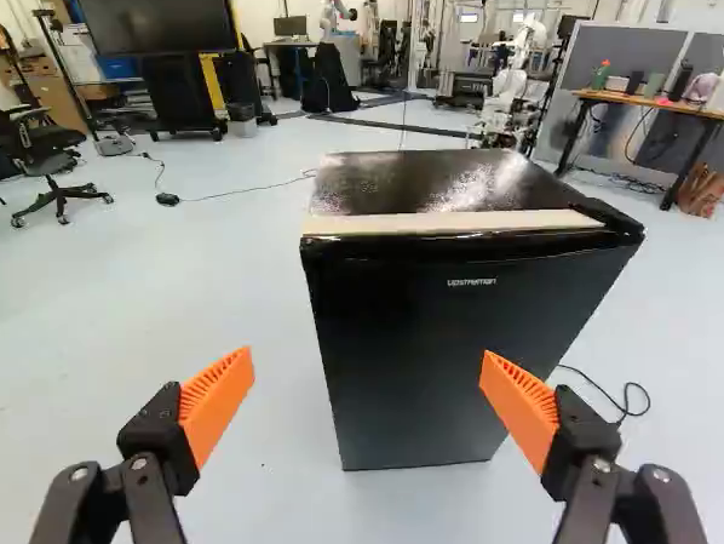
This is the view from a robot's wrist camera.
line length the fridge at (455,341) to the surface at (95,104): 609 cm
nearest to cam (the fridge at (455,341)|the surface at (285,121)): the fridge at (455,341)
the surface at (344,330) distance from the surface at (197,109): 435 cm
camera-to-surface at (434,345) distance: 49 cm
